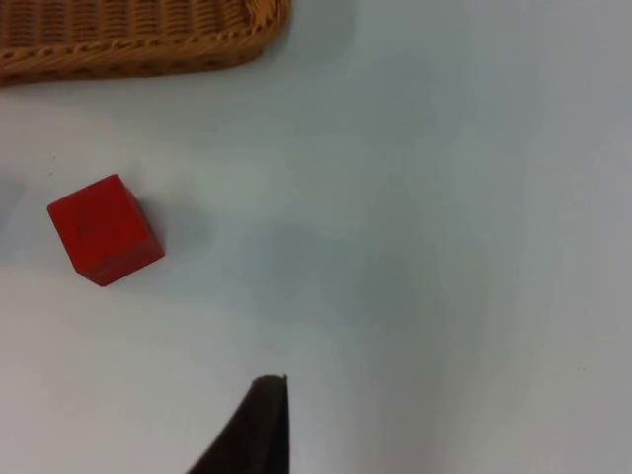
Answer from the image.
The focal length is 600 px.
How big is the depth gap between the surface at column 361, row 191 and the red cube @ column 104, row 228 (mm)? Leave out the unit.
59
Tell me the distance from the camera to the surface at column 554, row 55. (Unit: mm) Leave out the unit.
475
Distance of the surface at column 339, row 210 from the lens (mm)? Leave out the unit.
437
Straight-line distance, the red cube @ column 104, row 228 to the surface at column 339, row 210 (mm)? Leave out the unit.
161
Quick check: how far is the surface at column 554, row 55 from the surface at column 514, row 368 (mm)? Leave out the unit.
248
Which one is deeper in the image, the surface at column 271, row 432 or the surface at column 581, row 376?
surface at column 581, row 376
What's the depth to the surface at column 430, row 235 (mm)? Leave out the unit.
433
